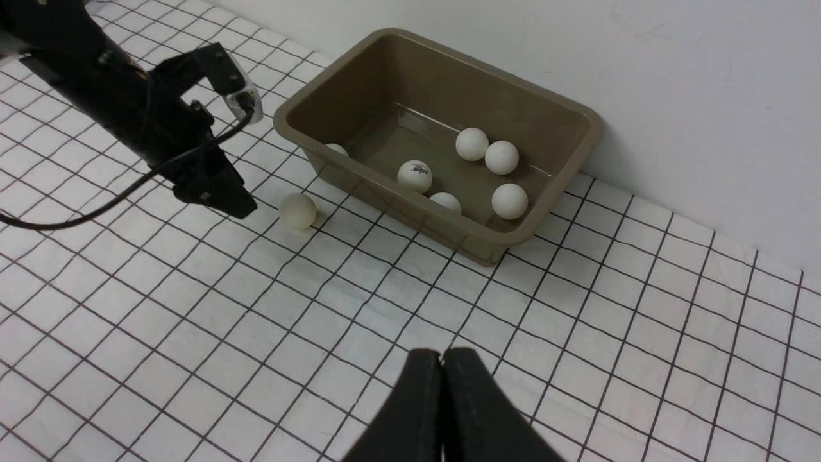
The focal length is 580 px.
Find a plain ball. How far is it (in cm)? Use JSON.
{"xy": [508, 201], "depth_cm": 64.3}
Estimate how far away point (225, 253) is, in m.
0.631
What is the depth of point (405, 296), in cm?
60.3
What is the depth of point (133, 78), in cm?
43.7
